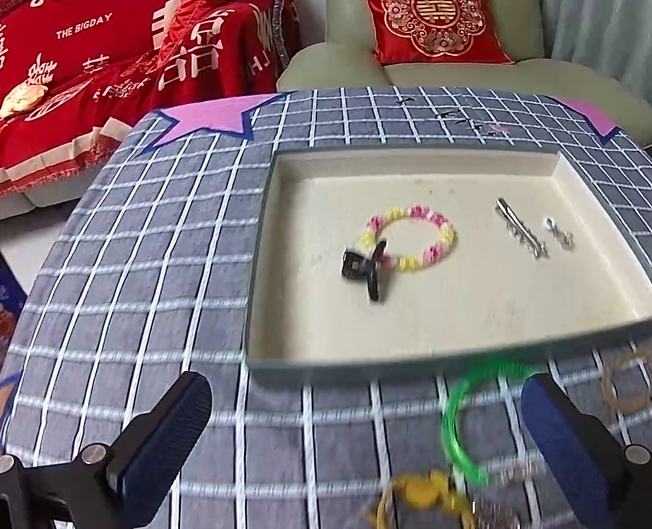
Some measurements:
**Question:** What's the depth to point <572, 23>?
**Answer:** 89.7 centimeters

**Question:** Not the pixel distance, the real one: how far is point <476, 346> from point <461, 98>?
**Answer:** 40.3 centimeters

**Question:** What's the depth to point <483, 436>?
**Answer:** 18.0 centimeters

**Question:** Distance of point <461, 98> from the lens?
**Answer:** 47.4 centimeters

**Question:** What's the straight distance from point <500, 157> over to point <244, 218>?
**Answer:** 24.9 centimeters

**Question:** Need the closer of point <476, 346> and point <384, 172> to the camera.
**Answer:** Point <476, 346>

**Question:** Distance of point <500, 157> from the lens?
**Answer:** 32.5 centimeters

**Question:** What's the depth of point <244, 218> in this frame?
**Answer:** 31.8 centimeters

